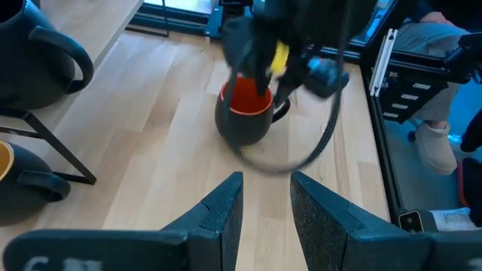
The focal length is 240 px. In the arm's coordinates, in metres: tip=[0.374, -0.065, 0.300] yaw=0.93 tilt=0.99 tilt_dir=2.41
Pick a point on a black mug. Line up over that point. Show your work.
Black mug: at (251, 115)
Going straight down, the gripper lands: below the image
Error right in the image: about 0.027 m
Error up in the image: about 0.195 m
Image right, in the arm's axes = (cos(yaw), sin(yaw)) = (cos(0.93), sin(0.93)) = (0.598, 0.802)
Image up, in the arm's axes = (-sin(yaw), cos(yaw)) = (-0.802, 0.598)
Move = error right * image right + error up * image up = 0.027 * (0.598, 0.802) + 0.195 * (-0.802, 0.598) = (-0.140, 0.138) m
Target = tip + move = (0.374, -0.065) + (-0.140, 0.138) = (0.234, 0.073) m
Distance to move = sqrt((-0.140)^2 + 0.138^2) = 0.197 m
Already lined up (within 0.02 m)? 0.197 >= 0.02, so no
